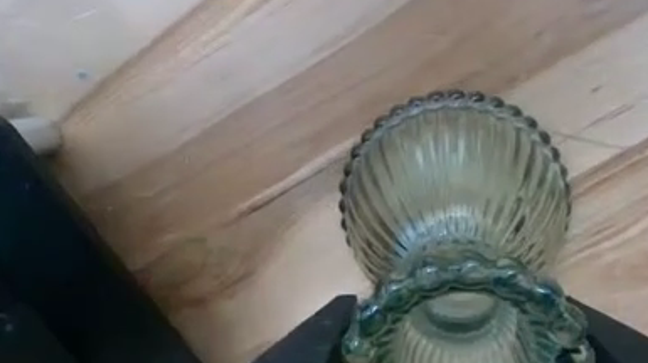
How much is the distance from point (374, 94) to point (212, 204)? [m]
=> 0.064
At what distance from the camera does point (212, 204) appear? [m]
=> 0.184
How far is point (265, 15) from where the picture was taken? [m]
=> 0.165
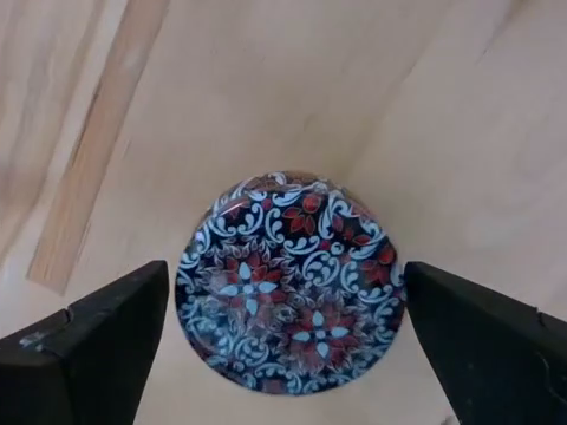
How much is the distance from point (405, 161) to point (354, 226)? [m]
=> 0.059
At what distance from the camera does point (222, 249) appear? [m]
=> 0.096
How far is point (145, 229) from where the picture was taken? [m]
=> 0.140
